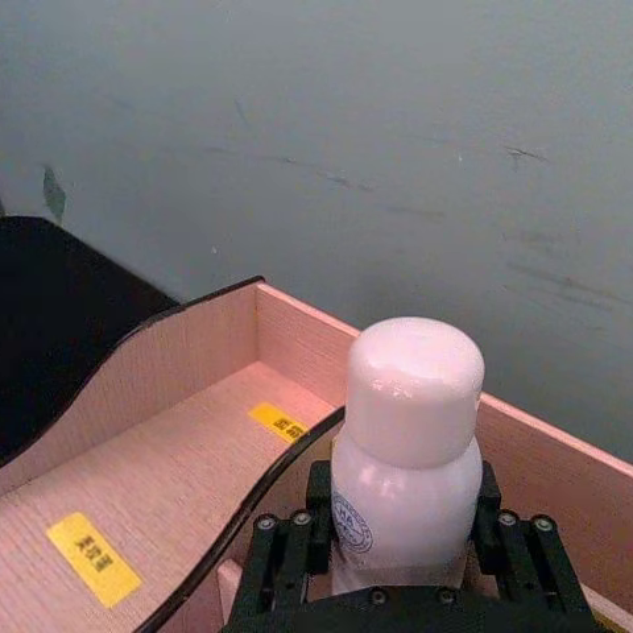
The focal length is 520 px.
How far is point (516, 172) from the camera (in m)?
0.269
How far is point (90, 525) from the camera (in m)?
0.217
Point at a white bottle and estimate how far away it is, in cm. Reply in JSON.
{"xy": [406, 422], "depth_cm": 11.8}
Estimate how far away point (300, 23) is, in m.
0.320
